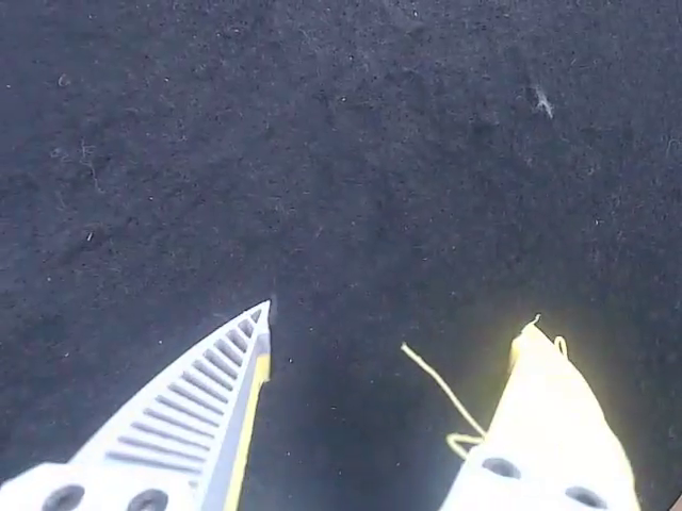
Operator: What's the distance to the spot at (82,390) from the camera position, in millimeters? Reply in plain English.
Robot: In this image, the depth of the spot at (82,390) is roughly 166 mm.
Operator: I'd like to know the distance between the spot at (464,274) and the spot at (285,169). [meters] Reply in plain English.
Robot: The segment joining the spot at (464,274) and the spot at (285,169) has a length of 0.084 m.
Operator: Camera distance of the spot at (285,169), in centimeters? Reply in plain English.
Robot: The estimated depth of the spot at (285,169) from the camera is 19.1 cm.
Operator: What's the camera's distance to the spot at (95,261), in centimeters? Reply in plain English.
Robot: The depth of the spot at (95,261) is 17.3 cm.
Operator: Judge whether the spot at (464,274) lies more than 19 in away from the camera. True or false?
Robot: false
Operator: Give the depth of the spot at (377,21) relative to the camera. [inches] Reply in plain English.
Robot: The spot at (377,21) lies at roughly 8.2 in from the camera.
